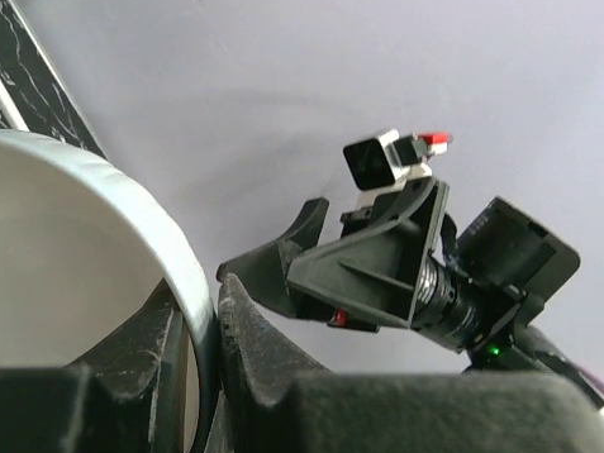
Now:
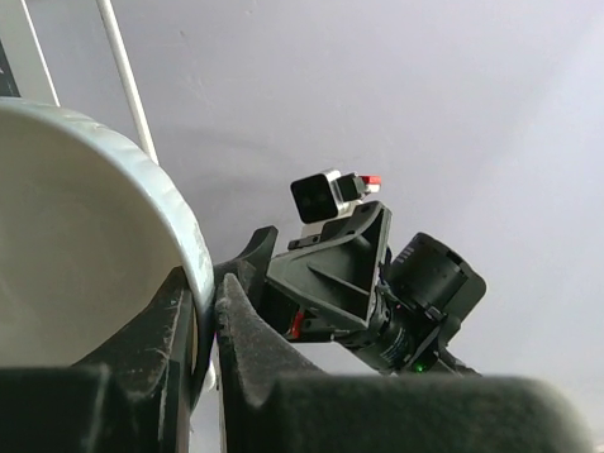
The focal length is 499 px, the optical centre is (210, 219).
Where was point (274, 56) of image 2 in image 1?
[301, 2]
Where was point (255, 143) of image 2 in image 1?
[293, 101]
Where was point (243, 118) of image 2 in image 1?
[277, 76]
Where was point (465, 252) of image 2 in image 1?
[556, 191]
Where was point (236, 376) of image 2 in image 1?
on the gripper
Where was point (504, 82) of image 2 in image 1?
out of view
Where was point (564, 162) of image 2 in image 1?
out of view
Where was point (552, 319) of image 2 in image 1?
out of view
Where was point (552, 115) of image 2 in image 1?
out of view
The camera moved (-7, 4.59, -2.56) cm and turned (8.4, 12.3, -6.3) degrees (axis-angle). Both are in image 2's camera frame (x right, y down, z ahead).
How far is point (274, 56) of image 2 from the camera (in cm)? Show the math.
Match in image 1: (301, 2)
Lens distortion: small
Corrected for the turn = (301, 2) rotated by (-8.4, -12.3, 6.3) degrees = (209, 92)
Parallax in x = 209 - 274 = -65 px
Pixels from centre = 209 - 210 = -1 px
Depth = (focal length × move right - pixels from centre × move ahead) / parallax = (499 × (-7) - (-1) × (-2.56)) / (-65) = (-3493 - 2.56) / (-65) = -3495.56 / (-65) = 53.8 cm
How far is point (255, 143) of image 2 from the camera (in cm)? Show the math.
Match in image 1: (293, 101)
Lens distortion: small
Corrected for the turn = (293, 101) rotated by (-8.4, -12.3, 6.3) degrees = (193, 181)
Parallax in x = 193 - 255 = -62 px
Pixels from centre = 193 - 210 = -17 px
Depth = (focal length × move right - pixels from centre × move ahead) / parallax = (499 × (-7) - (-17) × (-2.56)) / (-62) = (-3493 - 43.52) / (-62) = -3536.52 / (-62) = 57.0 cm
